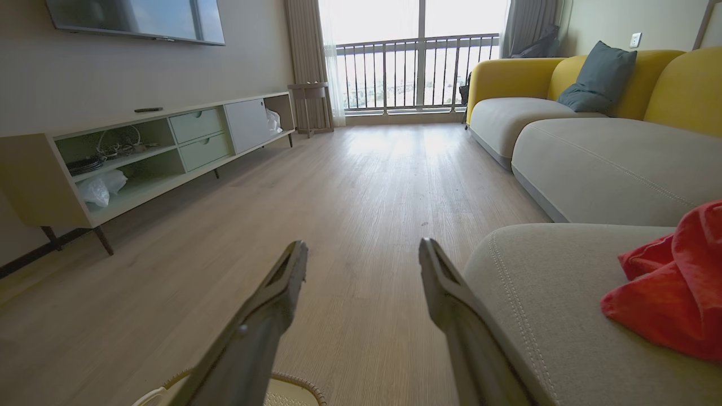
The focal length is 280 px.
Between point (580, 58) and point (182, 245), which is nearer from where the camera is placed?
point (182, 245)

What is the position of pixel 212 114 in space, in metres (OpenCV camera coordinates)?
(-0.866, -0.512, 1.629)

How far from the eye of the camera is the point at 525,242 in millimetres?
431

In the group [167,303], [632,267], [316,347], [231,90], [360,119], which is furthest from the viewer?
[360,119]

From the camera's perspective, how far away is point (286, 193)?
1618 millimetres

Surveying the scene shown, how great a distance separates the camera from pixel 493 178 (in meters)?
1.571

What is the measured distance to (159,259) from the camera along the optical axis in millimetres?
1075

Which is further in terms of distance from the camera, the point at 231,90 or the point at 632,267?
the point at 231,90

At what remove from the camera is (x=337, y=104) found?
337.5 centimetres

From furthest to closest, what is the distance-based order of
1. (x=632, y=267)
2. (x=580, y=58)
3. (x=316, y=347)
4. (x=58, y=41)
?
(x=580, y=58) → (x=58, y=41) → (x=316, y=347) → (x=632, y=267)

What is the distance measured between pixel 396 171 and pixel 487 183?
1.809 ft

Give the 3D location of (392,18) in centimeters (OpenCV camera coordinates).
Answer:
(37.2, -209.8, 316.9)

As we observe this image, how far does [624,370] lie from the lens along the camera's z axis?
0.226 m

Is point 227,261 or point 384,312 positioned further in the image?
point 227,261

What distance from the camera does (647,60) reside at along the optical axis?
121.2 cm

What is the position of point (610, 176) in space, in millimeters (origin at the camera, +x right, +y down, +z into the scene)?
(689, -71, 750)

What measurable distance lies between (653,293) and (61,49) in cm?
200.3

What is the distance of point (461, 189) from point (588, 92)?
853mm

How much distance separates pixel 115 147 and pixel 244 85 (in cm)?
141.0

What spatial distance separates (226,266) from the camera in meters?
1.009

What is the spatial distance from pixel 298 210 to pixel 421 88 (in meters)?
2.680

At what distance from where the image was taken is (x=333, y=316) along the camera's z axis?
763mm

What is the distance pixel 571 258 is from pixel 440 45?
3432 millimetres
